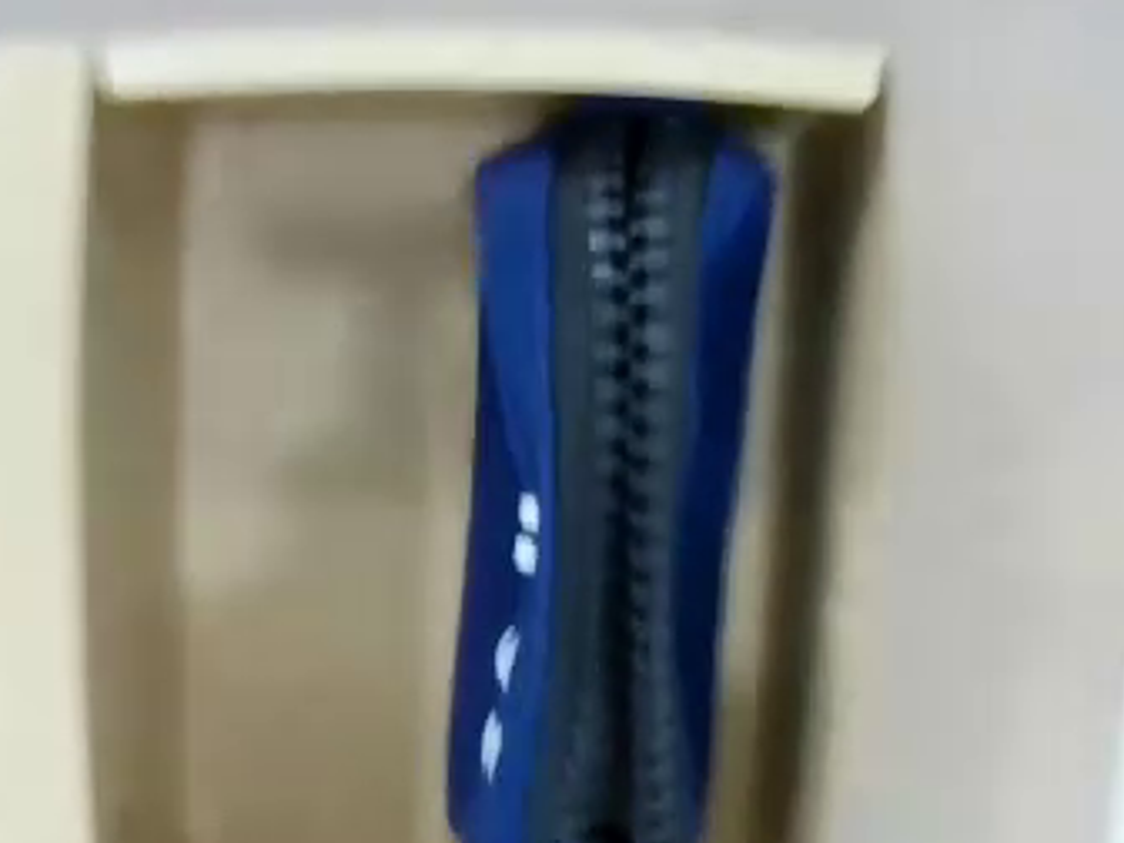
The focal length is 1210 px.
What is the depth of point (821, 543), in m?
0.305
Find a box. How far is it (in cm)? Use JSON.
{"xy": [292, 510], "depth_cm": 35.3}
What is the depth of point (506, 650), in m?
0.273
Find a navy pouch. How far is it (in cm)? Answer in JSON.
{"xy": [607, 540], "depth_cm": 26.3}
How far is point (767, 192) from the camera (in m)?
0.264
